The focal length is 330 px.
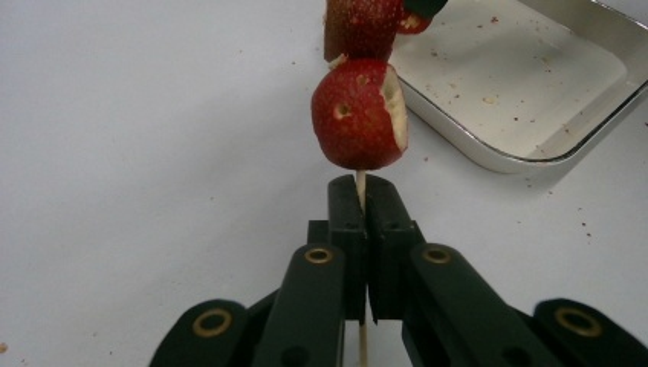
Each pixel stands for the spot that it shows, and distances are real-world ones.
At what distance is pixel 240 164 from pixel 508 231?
0.119 m

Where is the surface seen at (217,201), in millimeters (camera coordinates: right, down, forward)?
(-44, 8, 140)

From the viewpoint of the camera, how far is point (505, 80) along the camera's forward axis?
0.602ft

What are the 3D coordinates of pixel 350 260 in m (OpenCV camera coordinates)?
(0.006, 0.018, 0.076)

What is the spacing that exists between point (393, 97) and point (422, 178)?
8.5cm

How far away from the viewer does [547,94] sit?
179 millimetres

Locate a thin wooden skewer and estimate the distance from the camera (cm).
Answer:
(359, 185), 8.8 cm

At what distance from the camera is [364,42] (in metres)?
0.077

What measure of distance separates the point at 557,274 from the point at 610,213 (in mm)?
44

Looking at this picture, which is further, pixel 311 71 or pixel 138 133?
pixel 311 71

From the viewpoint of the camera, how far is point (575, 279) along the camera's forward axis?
0.420ft

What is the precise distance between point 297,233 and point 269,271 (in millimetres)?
19

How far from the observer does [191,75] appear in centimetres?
17.9

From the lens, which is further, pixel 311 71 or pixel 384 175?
pixel 311 71

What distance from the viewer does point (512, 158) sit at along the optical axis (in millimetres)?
134

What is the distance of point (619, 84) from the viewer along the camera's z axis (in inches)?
7.33

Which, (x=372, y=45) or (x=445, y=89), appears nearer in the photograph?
(x=372, y=45)

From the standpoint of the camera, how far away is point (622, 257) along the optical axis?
0.134 meters
